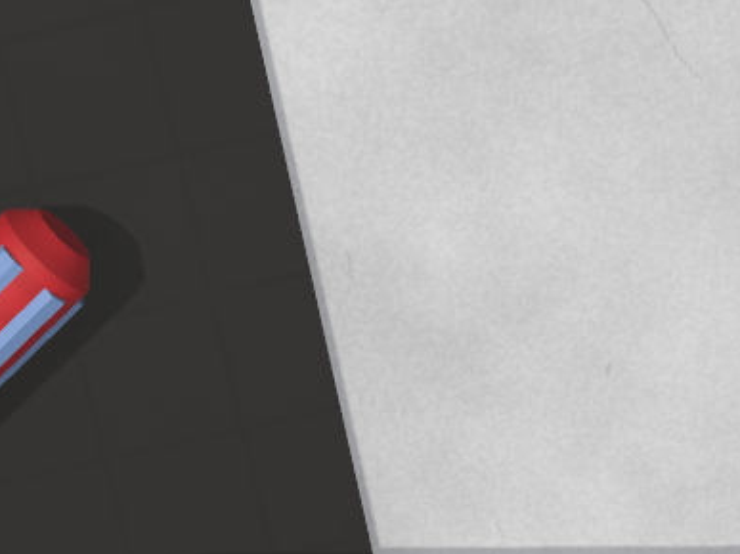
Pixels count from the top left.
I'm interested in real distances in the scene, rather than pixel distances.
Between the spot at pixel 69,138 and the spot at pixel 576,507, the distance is 8.8cm.
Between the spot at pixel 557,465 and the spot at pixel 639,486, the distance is 1.2cm.
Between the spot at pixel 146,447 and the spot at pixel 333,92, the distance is 5.5cm.
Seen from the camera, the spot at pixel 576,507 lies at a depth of 16.7cm.
